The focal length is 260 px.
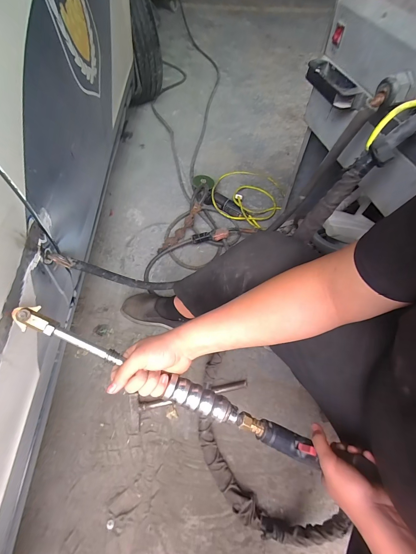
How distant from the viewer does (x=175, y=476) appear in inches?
26.35

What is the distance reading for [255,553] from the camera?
1.951 feet

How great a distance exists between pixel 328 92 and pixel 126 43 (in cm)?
100.6

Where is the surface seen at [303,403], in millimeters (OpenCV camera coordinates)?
(292, 386, 766)

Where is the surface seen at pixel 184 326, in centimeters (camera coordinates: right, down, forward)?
(-3.8, 8.1, 41.7)

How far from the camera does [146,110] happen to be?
1.558 m

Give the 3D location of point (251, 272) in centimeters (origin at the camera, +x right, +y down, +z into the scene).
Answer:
(7.8, -0.7, 45.2)

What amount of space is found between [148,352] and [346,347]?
309mm

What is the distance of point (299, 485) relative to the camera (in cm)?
65.9

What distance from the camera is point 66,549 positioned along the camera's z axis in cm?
60.4

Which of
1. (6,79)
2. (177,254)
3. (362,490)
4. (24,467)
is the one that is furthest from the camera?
(177,254)

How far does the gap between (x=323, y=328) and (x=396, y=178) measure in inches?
12.42

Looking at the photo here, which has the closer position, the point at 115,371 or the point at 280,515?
the point at 115,371

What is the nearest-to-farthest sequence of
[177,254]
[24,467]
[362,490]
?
[362,490], [24,467], [177,254]

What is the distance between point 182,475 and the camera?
67.1 cm

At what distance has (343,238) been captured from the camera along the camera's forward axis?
758 millimetres

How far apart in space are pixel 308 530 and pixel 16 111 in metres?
1.024

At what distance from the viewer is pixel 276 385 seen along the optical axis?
793 millimetres

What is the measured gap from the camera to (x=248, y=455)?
70.0 centimetres

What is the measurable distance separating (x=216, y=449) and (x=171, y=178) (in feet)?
3.769

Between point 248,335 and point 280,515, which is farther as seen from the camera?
point 280,515

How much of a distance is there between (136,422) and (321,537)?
511 mm

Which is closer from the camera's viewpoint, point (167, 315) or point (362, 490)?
point (362, 490)
